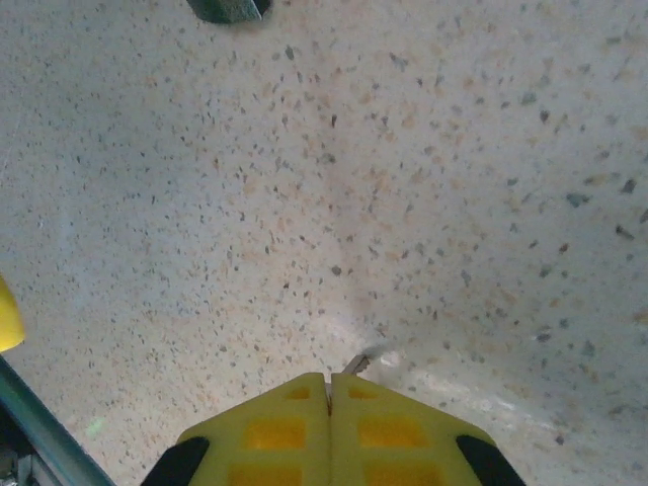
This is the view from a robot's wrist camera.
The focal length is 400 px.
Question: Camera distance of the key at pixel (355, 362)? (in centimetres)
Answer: 13 cm

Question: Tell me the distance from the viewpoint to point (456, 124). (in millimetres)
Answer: 105 mm

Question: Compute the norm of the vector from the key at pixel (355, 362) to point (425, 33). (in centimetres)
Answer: 10 cm

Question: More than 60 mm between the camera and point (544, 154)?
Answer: yes

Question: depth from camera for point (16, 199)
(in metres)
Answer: 0.28 m

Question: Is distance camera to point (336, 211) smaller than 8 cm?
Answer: no

